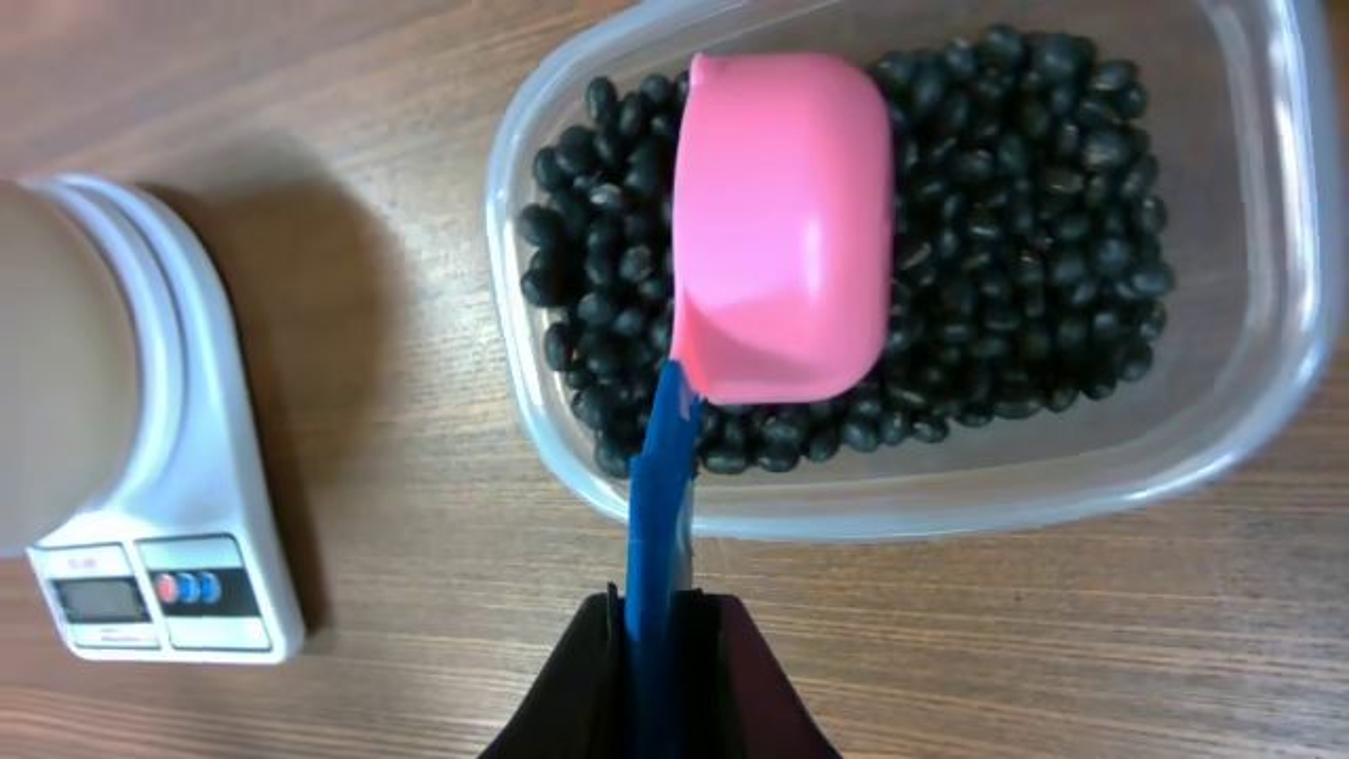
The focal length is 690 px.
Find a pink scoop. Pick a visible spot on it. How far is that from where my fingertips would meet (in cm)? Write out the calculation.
Where the fingertips would meet: pixel (666, 629), depth ≈ 9.5 cm
Pink scoop: pixel (785, 167), depth ≈ 12.6 cm
Ahead = object depth - fingertip depth = 12.6 - 9.5 = 3.1 cm
Right of the fingertips ≈ 2.2 cm
Down from the fingertips ≈ -7.4 cm
Distance = sqrt(ahead^2 + right^2 + down^2) = sqrt(3.1^2 + 2.2^2 + (-7.4)^2) = 8.3 cm
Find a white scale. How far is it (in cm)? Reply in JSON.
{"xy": [161, 566], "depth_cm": 30.0}
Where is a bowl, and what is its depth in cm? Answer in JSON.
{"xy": [1229, 53], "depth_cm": 11.7}
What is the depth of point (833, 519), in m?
0.147
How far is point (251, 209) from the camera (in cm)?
28.5
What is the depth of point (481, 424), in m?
0.258
